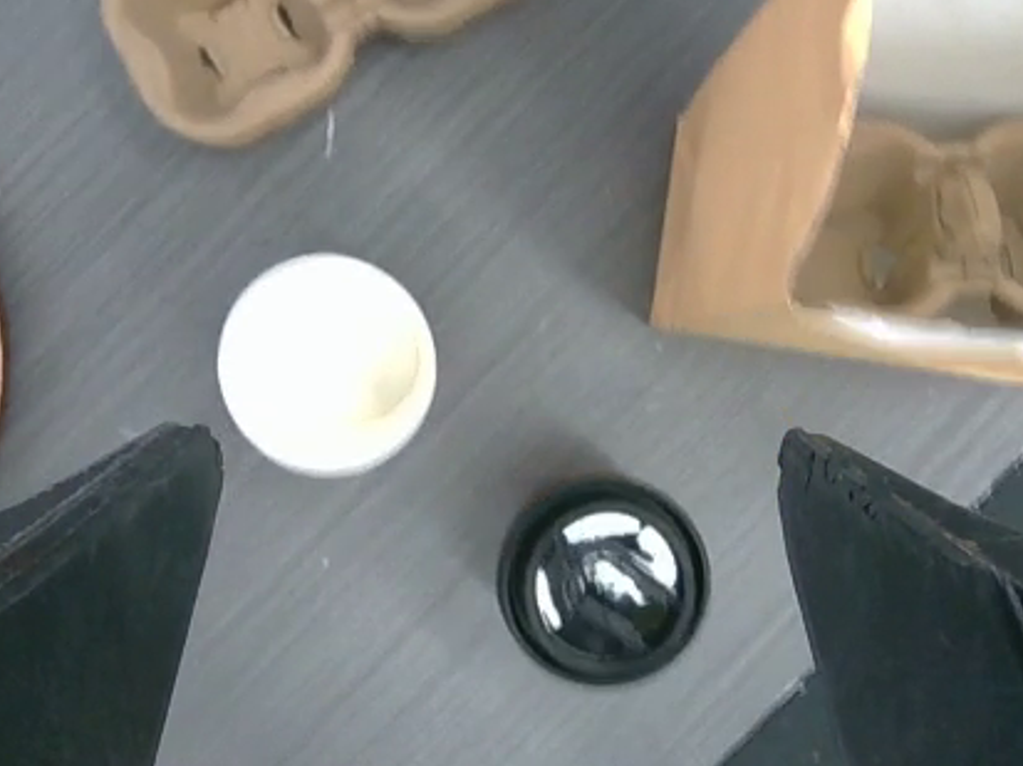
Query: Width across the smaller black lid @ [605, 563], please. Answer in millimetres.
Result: 87 mm
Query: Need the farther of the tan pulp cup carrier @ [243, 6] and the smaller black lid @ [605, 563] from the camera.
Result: Farther: the tan pulp cup carrier
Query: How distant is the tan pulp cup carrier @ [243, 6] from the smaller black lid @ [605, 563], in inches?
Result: Around 12.8 in, point to point.
